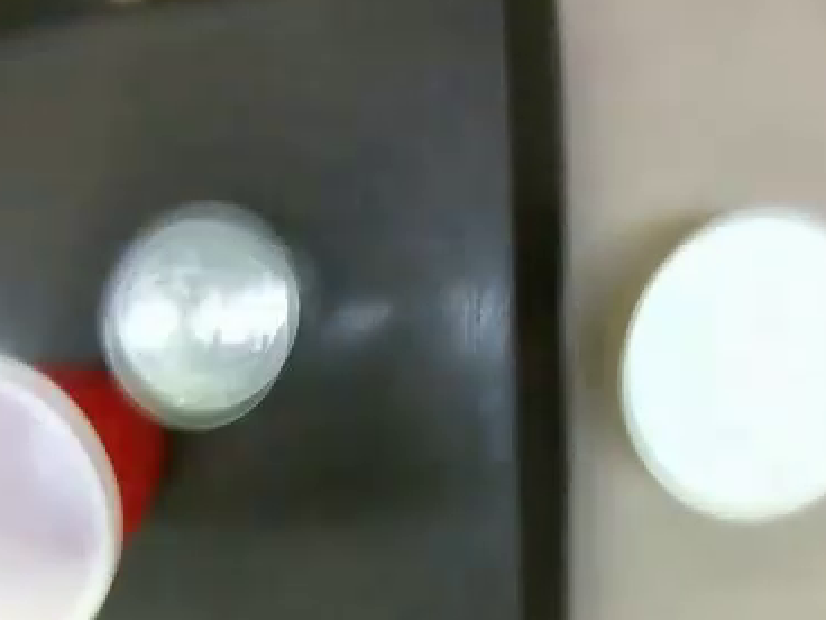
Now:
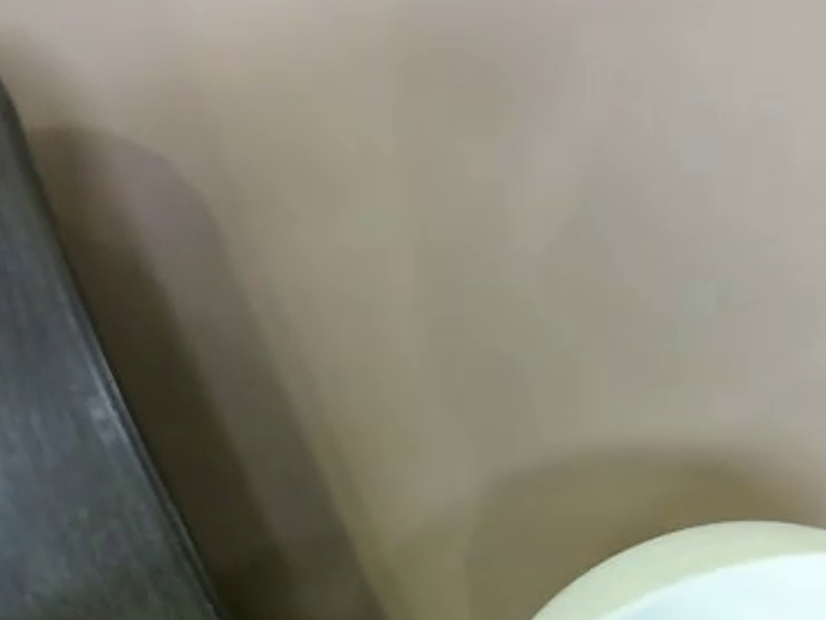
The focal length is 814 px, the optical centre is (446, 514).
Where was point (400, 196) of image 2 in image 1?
[613, 90]
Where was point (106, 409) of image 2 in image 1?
[470, 125]
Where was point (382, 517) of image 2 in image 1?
[567, 218]
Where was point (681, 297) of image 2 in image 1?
[709, 169]
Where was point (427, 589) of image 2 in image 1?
[577, 259]
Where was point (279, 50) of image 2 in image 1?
[585, 20]
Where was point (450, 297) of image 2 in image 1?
[621, 136]
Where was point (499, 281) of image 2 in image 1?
[641, 137]
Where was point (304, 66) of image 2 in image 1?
[592, 29]
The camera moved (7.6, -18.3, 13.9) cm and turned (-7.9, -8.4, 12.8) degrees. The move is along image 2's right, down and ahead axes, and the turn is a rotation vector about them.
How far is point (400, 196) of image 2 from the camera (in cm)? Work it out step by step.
In image 1: (613, 90)
Lens distortion: too large to triangulate
Depth by eye ≈ 13.6 cm
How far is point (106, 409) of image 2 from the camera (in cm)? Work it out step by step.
In image 1: (470, 125)
Lens distortion: too large to triangulate
Depth by eye ≈ 14.2 cm
